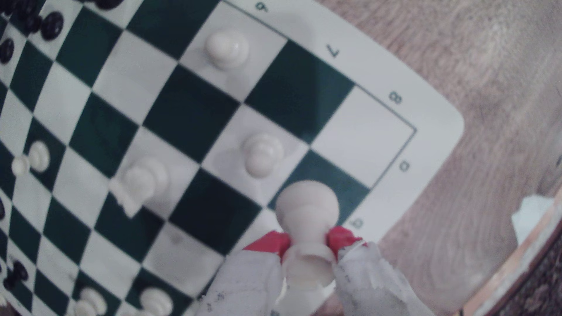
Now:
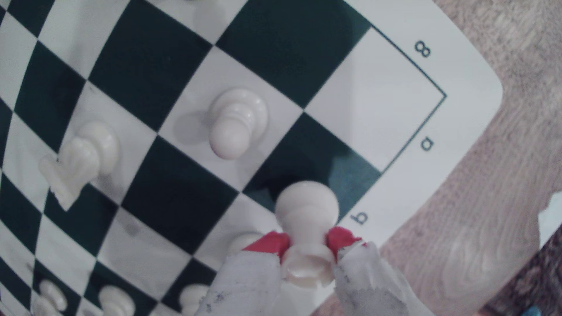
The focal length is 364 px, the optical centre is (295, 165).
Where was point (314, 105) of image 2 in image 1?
[317, 143]
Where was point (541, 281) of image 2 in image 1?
[549, 292]
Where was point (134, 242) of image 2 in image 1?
[178, 251]
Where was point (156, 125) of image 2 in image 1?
[199, 159]
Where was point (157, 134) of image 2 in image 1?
[200, 166]
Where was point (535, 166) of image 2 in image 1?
[501, 178]
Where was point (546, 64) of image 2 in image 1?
[504, 95]
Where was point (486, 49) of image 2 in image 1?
[448, 91]
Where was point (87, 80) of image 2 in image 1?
[141, 125]
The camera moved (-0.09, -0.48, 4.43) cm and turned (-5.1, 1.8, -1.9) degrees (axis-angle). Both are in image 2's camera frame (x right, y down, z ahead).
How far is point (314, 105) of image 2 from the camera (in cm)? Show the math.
In image 1: (317, 143)
Lens distortion: small
Corrected for the turn = (317, 143) rotated by (5.1, -1.8, 1.9) degrees = (307, 111)
Shift in x = 307 − 314 = -7 px, too small to triangulate
Depth ≈ 11.7 cm
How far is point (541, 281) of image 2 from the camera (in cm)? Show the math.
In image 1: (549, 292)
Lens distortion: too large to triangulate
Depth ≈ 102.4 cm
